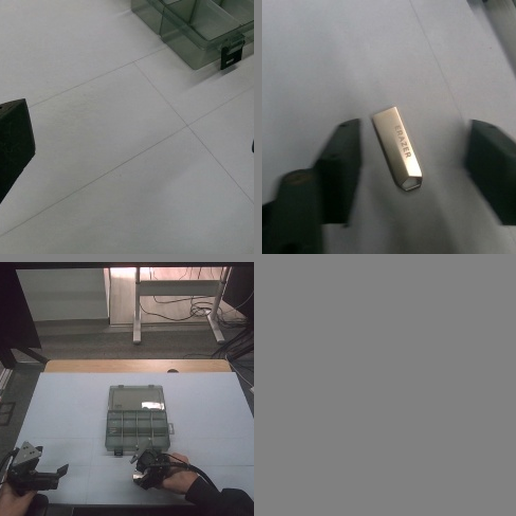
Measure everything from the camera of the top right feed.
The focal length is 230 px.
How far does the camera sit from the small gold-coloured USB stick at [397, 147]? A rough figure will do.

Approximately 11 centimetres

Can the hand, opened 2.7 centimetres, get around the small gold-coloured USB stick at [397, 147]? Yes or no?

Yes

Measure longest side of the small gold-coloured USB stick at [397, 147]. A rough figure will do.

Approximately 4 centimetres

